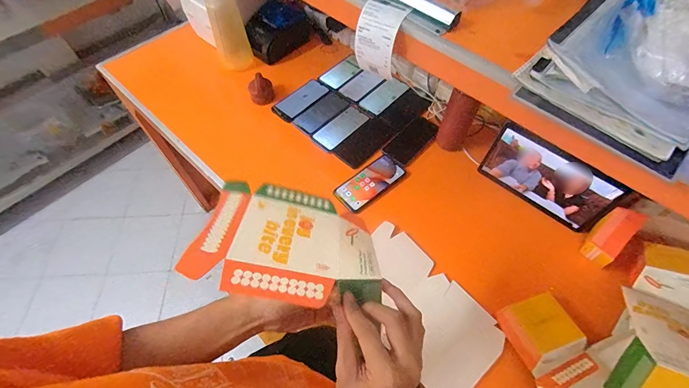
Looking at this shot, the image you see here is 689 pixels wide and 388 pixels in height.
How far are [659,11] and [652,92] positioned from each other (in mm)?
93

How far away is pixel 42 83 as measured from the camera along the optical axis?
1.73 metres

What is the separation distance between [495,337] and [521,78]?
0.44 meters

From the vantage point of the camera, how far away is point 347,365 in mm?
311

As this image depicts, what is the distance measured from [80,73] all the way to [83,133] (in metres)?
0.38

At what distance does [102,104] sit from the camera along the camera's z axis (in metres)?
1.67

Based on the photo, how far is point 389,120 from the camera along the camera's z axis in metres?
0.88

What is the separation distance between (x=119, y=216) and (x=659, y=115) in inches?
76.77

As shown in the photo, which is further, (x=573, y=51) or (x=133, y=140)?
(x=133, y=140)

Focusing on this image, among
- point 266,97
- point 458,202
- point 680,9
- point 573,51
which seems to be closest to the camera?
point 680,9

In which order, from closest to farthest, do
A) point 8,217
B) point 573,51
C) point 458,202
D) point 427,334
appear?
1. point 573,51
2. point 427,334
3. point 458,202
4. point 8,217

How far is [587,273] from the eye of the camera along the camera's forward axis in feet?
2.19

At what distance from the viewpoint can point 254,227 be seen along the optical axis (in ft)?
1.17

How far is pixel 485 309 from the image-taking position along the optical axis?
24.83 inches

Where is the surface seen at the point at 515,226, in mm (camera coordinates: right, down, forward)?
(388, 73, 761)

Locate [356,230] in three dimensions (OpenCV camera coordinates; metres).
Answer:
(0.014, 0.044, 0.409)

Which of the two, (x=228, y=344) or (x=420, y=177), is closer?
(x=228, y=344)

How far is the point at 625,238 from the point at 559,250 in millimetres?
132

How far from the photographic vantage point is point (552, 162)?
654 mm

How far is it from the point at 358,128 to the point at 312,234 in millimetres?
536

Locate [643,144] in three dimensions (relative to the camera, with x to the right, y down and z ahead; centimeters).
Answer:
(37.3, -6.2, 41.8)

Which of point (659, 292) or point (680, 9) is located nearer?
point (680, 9)

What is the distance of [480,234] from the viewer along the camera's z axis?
0.72 meters
